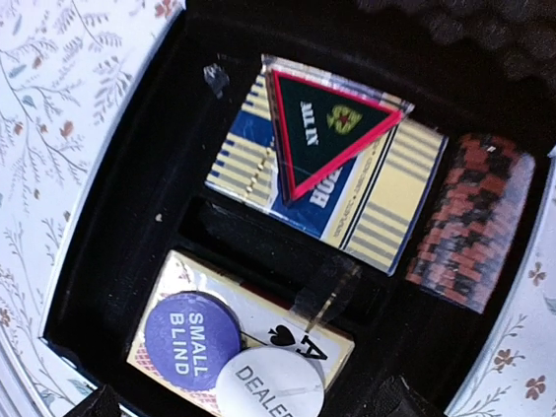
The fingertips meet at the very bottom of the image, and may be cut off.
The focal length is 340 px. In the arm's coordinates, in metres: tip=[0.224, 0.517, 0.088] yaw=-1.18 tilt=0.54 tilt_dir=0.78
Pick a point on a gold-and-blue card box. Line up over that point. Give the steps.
Gold-and-blue card box: pixel (342, 182)
Where the gripper would land: (270, 365)
Gap right in the picture ≈ 0.031 m
Gap up in the picture ≈ 0.075 m
Picture right, in the arm's axes = (cos(yaw), sin(yaw)) = (cos(-1.18), sin(-1.18)) = (0.381, -0.925)
Picture up, in the arm's axes = (-sin(yaw), cos(yaw)) = (0.925, 0.381)
Move = gap right * picture right + gap up * picture up = 0.031 * (0.381, -0.925) + 0.075 * (0.925, 0.381) = (0.081, 0.000) m
Target = tip + move = (0.224, 0.517) + (0.081, 0.000) = (0.305, 0.517) m
Length of the move = sqrt(0.081^2 + 0.000^2) = 0.081 m
Lined up already (within 0.02 m)? 0.081 >= 0.02, so no
